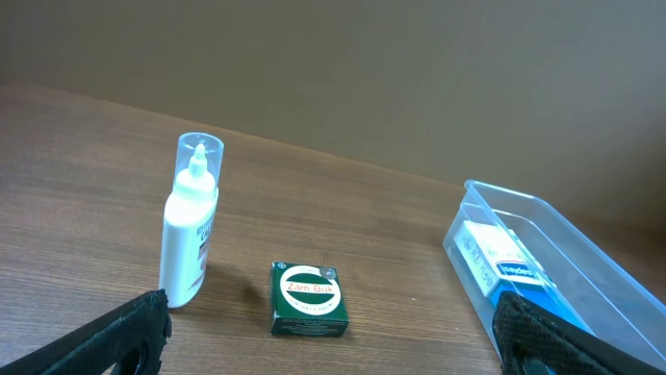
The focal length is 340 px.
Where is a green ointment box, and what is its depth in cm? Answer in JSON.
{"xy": [308, 308], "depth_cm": 28.2}
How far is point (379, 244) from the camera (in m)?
0.436
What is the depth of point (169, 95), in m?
0.565
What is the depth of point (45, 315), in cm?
23.8
